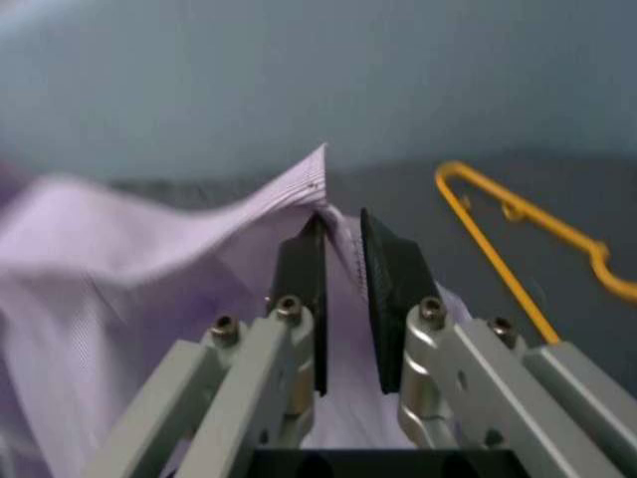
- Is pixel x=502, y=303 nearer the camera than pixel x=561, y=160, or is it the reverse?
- It's pixel x=502, y=303.
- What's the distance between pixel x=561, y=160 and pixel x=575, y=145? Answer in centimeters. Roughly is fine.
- Roughly 2 cm in a straight line.
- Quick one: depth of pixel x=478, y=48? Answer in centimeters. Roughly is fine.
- Depth: 47 cm.
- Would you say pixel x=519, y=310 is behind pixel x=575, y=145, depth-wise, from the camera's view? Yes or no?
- no
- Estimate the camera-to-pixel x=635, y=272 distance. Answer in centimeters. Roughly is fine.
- I'd estimate 37 cm.
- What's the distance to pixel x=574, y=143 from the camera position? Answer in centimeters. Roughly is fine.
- That's 48 cm.
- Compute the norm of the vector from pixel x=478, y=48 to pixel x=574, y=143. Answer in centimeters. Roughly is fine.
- The distance is about 18 cm.
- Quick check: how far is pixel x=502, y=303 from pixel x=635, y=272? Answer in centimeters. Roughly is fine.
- ~15 cm
